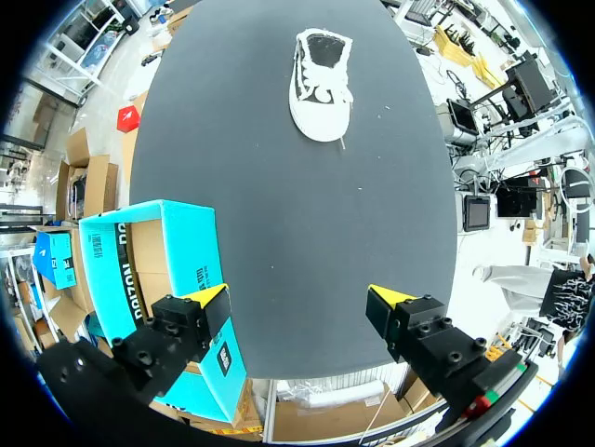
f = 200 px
What depth would a depth sensor at the camera report for the surface at x=222, y=120 (mm)? Answer: 309 millimeters.
Length of the straight line joining the surface at x=373, y=137 and the surface at x=185, y=149 (mm)? Answer: 347 millimeters.
I want to know how far the surface at x=277, y=74 is from the camera. Report lengths in mm. Answer: 310 millimeters.
Check whether the distance from the camera to the surface at x=373, y=137 is below 200 millimeters. Answer: No.
